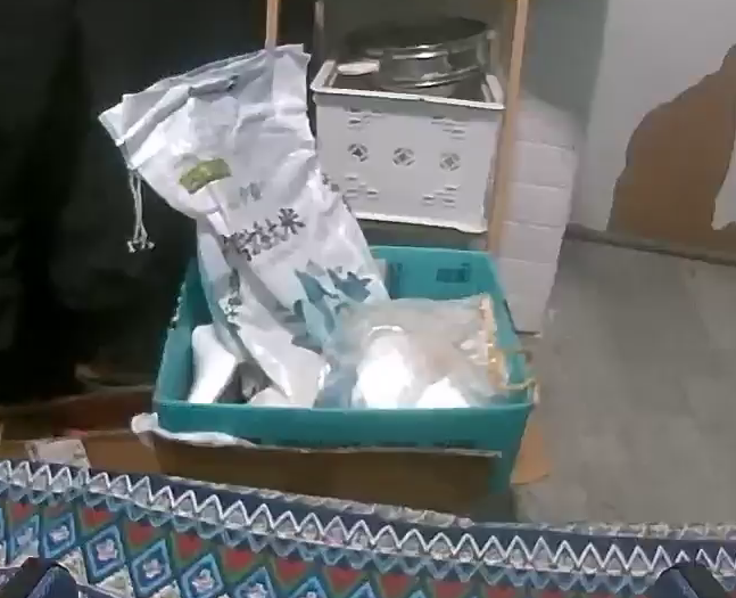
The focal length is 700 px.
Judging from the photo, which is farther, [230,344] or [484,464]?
[230,344]

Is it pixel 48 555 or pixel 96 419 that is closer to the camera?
pixel 48 555

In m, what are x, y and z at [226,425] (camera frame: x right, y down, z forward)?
(-0.126, 0.112, 0.612)

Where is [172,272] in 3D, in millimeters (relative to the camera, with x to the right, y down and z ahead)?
(-213, -31, 748)

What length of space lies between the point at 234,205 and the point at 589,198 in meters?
1.247

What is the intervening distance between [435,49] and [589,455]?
0.671 metres

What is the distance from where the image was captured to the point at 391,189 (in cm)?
83.7

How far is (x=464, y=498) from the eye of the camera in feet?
2.230

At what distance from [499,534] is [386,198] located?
0.484 m

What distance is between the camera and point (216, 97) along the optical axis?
2.129ft

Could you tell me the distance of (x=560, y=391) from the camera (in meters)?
1.218

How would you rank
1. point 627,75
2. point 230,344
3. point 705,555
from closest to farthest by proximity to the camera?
point 705,555, point 230,344, point 627,75

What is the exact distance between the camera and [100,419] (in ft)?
2.896

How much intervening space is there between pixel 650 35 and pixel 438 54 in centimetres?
85.2

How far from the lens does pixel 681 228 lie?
1.694 metres

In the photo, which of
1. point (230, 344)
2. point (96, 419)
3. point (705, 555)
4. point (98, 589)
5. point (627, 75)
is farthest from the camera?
point (627, 75)

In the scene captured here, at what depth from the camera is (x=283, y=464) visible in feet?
2.092

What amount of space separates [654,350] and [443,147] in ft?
2.576

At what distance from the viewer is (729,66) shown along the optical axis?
4.767 feet

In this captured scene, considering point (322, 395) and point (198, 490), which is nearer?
point (198, 490)

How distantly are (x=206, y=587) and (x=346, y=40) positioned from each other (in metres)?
0.750

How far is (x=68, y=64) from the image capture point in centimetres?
62.5

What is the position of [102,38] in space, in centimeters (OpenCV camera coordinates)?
(-25.8, -26.2, 62.5)
